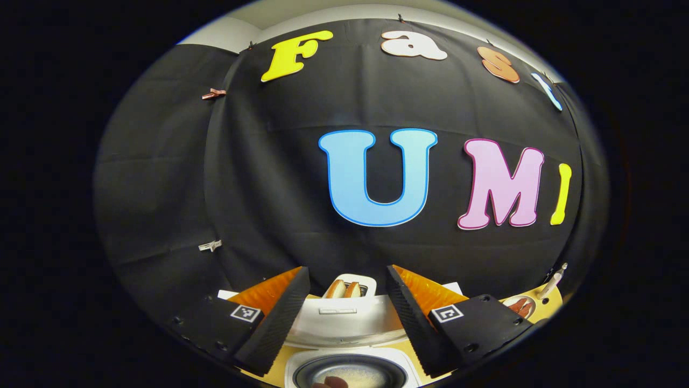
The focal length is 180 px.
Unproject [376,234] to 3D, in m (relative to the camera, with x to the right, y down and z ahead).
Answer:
(0.088, 0.118, 0.471)

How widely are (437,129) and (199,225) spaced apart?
900 millimetres

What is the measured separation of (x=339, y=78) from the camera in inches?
15.61

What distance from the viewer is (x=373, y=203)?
0.455m

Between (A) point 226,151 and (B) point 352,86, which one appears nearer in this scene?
(B) point 352,86

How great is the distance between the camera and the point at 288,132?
1.522ft

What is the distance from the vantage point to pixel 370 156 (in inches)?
17.09

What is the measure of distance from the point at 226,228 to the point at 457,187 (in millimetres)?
822

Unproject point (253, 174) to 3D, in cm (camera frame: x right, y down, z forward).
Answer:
(-31.0, -9.0, 51.5)

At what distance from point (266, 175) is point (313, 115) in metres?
0.257

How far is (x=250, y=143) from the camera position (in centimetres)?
49.5

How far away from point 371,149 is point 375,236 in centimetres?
27.4

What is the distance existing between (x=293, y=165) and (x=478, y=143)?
0.544 m

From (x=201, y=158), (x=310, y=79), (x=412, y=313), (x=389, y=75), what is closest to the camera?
(x=412, y=313)

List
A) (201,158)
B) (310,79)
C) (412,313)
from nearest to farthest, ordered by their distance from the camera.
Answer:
(412,313)
(310,79)
(201,158)

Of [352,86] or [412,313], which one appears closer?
[412,313]

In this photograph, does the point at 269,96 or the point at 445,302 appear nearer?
the point at 445,302

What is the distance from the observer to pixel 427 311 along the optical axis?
7.3 cm

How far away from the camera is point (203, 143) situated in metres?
0.479

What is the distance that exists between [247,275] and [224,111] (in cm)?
79.8

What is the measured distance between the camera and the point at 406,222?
44.6 cm

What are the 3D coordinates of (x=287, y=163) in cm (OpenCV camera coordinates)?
(-17.4, -11.8, 48.4)

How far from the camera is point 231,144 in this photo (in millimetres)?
511
